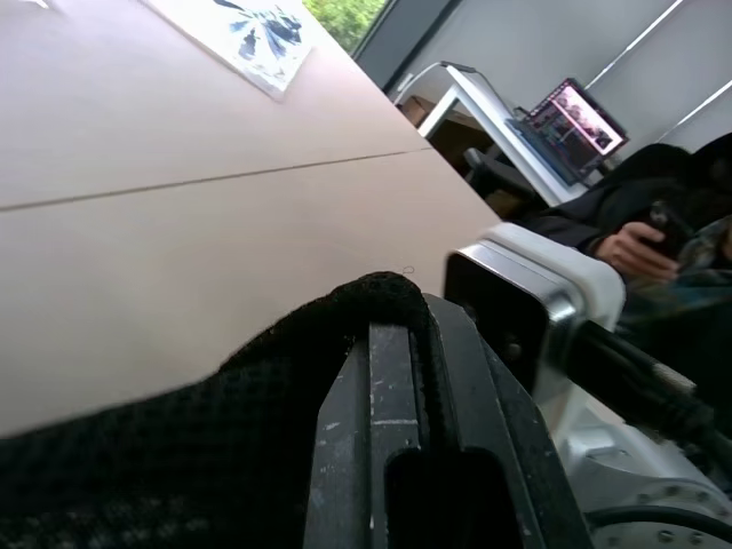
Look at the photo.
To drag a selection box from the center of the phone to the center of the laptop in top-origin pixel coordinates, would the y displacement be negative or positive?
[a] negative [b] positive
a
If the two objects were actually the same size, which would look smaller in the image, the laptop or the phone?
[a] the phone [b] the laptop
b
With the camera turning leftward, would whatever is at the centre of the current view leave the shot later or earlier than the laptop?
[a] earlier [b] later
b
